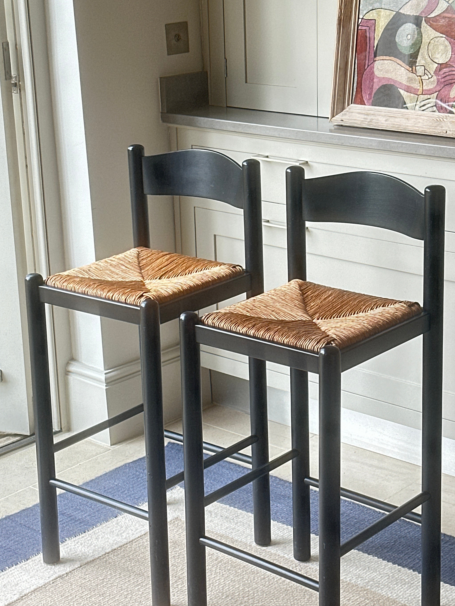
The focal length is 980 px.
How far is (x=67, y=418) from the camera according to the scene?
3.32 m

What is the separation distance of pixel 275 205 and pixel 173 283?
0.73 metres

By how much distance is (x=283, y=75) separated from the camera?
3137mm

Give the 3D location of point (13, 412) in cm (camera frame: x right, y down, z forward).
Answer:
(-70, 36, 327)

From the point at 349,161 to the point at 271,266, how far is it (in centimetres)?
46

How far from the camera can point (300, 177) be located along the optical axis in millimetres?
2334

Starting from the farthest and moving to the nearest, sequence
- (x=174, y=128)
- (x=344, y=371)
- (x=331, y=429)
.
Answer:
(x=174, y=128), (x=344, y=371), (x=331, y=429)

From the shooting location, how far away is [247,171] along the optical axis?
2371 mm

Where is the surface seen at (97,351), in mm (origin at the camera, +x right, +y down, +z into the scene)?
(-419, 155, 3178)

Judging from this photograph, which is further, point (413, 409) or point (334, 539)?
point (413, 409)

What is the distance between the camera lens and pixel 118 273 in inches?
97.3

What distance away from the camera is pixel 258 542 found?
2.61 m

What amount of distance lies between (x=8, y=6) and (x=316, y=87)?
0.96 m

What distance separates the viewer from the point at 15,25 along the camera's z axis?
116 inches

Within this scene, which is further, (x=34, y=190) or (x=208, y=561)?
(x=34, y=190)

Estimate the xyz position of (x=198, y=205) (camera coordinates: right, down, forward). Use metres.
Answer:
(-0.10, -0.32, 3.24)

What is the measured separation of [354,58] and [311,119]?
0.83 ft

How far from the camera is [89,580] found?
2498 mm

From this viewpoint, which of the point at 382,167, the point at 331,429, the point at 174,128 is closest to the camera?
the point at 331,429

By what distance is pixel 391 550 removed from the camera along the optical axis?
258 centimetres

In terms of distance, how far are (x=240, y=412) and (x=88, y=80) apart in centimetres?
124

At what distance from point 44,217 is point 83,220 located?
0.12m

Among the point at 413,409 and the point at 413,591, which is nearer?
the point at 413,591
